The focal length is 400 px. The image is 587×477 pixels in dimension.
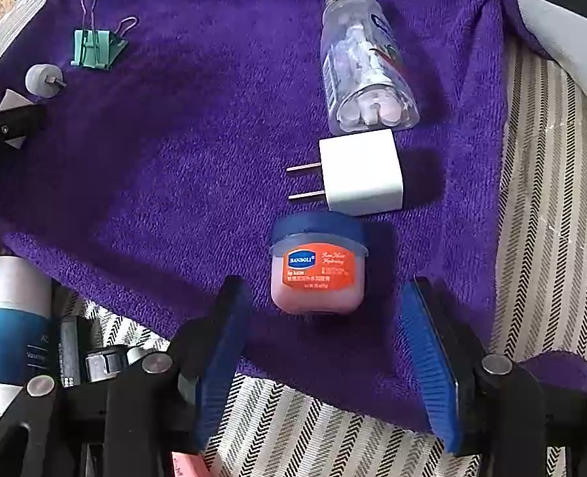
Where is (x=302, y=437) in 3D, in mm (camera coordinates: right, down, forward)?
(2, 75, 139)

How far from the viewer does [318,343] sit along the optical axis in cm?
14.5

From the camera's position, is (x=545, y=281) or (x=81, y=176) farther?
(x=81, y=176)

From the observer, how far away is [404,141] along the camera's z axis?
169 millimetres

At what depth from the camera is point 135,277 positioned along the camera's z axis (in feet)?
0.56

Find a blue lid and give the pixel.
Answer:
(320, 227)

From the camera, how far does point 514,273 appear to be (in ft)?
0.47

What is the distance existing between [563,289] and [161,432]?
151mm

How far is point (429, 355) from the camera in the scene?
86 mm

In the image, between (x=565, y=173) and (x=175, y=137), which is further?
(x=175, y=137)

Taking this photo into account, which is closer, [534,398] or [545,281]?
[534,398]

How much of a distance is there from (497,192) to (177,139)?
0.498 feet

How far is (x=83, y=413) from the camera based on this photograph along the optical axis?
2.82 inches

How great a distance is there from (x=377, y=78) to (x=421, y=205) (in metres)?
0.05

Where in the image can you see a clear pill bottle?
(368, 67)

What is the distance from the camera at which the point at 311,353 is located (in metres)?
0.14

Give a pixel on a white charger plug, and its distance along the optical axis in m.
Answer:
(362,175), 0.139 m

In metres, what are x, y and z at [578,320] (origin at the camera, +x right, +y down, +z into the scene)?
(0.113, 0.037, 0.131)

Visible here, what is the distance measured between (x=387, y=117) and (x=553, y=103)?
0.312ft

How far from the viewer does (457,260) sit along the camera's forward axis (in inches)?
4.73
